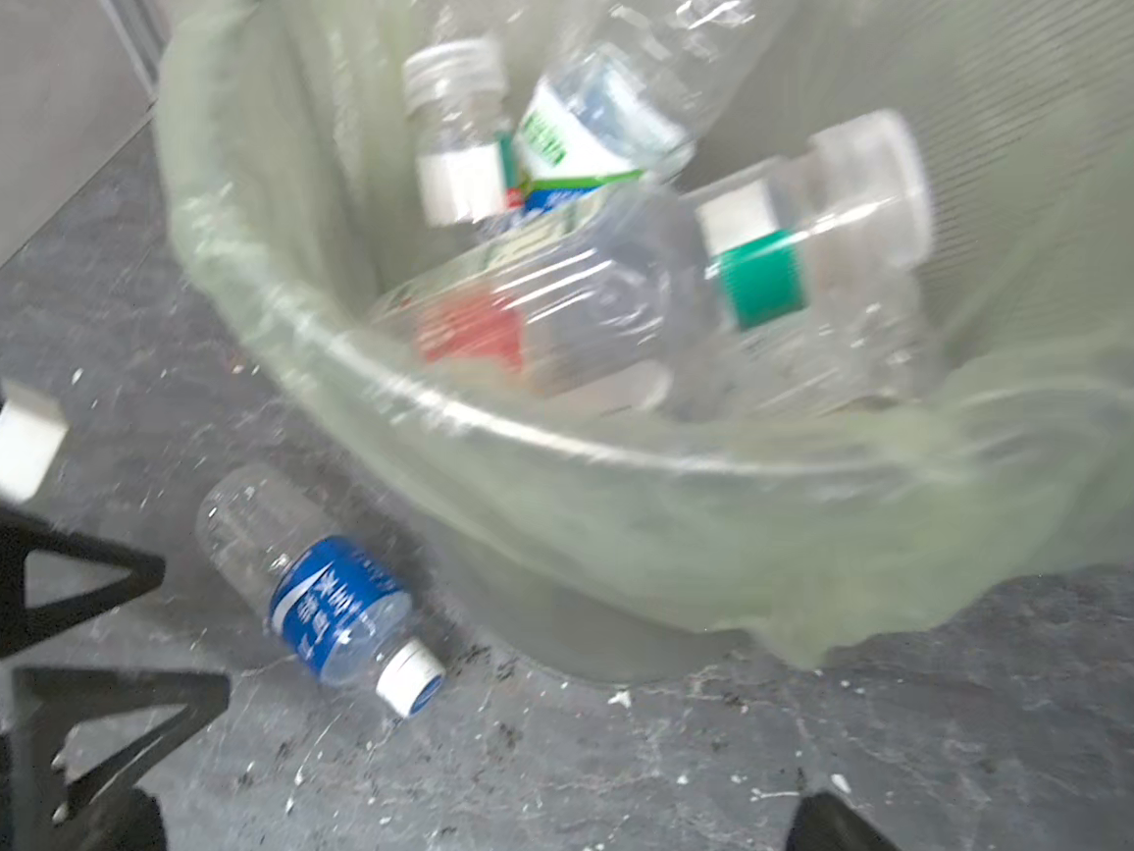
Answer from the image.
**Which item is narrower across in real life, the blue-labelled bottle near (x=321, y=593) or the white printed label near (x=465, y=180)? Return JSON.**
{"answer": "white printed label"}

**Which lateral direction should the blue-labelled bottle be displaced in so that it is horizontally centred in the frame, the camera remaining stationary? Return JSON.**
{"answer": "right"}

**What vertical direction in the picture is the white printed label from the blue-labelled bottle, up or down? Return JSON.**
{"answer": "up"}

